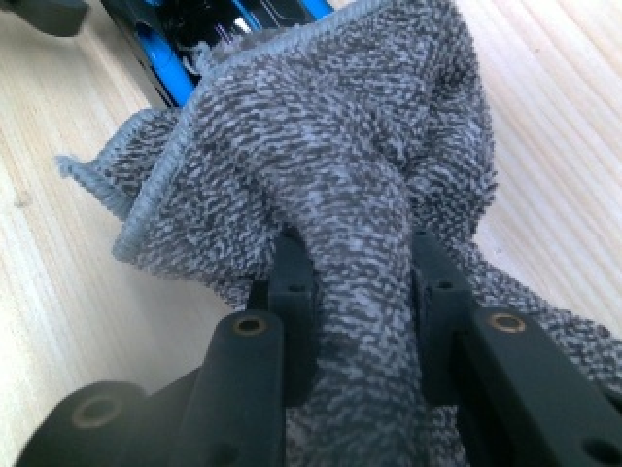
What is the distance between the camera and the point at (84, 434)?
5.3cm
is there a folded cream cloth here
no
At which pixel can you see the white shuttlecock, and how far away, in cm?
This photo doesn't show any white shuttlecock.
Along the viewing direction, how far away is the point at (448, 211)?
10.0cm
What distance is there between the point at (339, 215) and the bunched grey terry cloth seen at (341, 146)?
1.4cm
